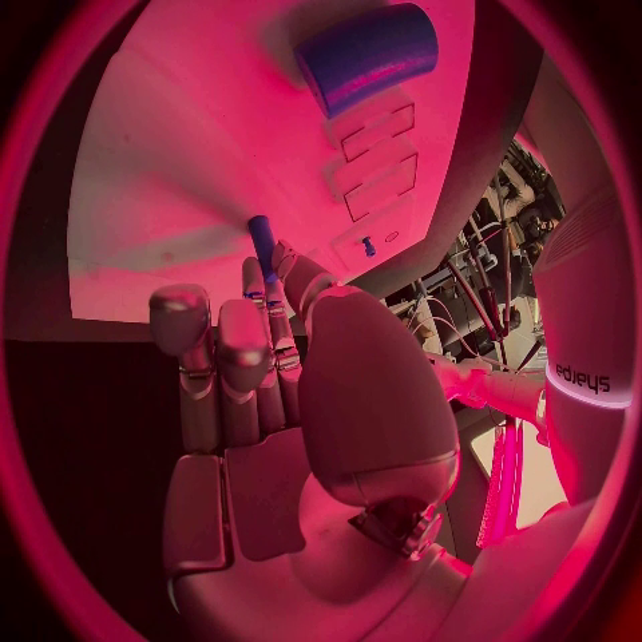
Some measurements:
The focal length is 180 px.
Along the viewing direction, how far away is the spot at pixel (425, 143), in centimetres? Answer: The depth is 11 cm.
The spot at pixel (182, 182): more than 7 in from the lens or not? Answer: No.
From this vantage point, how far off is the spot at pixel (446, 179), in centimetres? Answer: Its depth is about 17 cm.
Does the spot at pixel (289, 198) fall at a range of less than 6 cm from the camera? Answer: No.
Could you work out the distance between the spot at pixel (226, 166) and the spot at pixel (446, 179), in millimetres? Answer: The distance is about 245 mm.
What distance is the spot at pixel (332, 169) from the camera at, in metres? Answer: Around 0.12 m.
